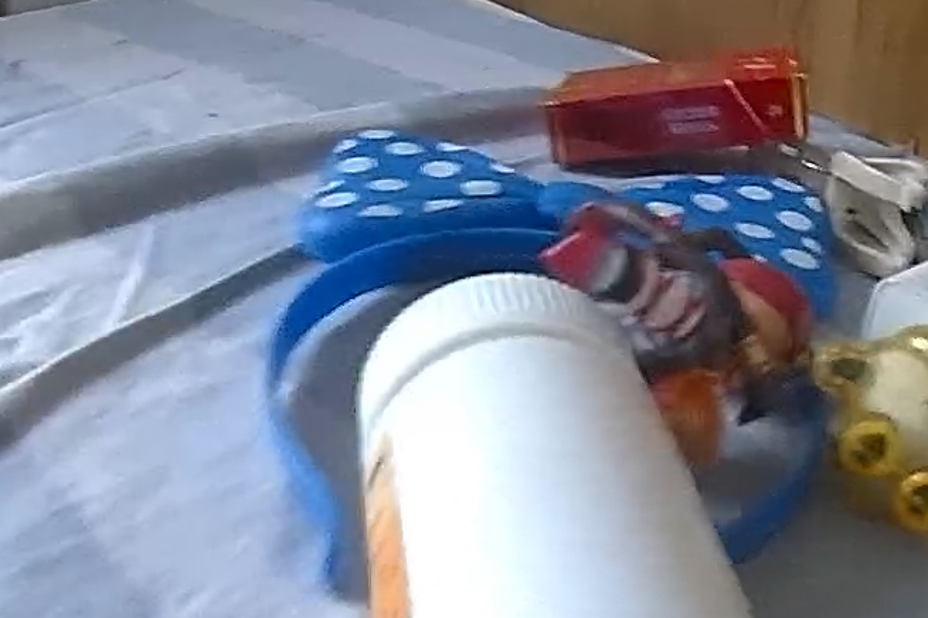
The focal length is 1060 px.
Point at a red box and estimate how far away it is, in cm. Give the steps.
Pixel: (675, 107)
Edges: (545, 122), (805, 91)
Apparent size = √((805 − 545)² + (122 − 91)²) = 262 px
Real size ≈ 8.7 cm
Depth = focal length × real size ÷ apparent size = 1060 × 8.7 ÷ 262 = 35.2 cm
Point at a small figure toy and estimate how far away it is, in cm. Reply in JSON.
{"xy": [689, 305], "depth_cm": 18.9}
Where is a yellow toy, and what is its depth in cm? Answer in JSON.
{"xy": [915, 418], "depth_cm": 19.6}
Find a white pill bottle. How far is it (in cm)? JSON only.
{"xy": [561, 588], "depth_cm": 10.3}
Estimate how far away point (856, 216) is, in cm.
31.4
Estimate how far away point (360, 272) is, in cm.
25.7
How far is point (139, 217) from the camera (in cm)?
29.9
